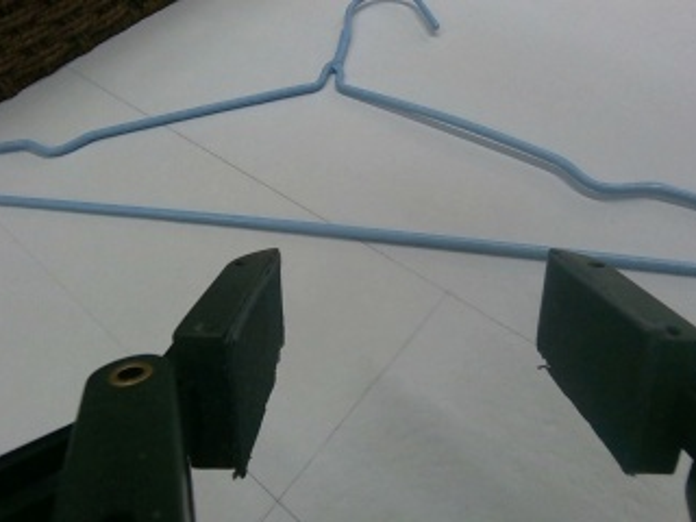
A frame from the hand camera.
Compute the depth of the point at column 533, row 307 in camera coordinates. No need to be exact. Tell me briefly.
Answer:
It's 170 millimeters away.
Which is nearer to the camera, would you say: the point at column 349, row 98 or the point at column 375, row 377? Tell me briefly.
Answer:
The point at column 375, row 377, it seems.
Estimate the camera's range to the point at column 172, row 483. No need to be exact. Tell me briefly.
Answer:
Looks like 50 millimeters.
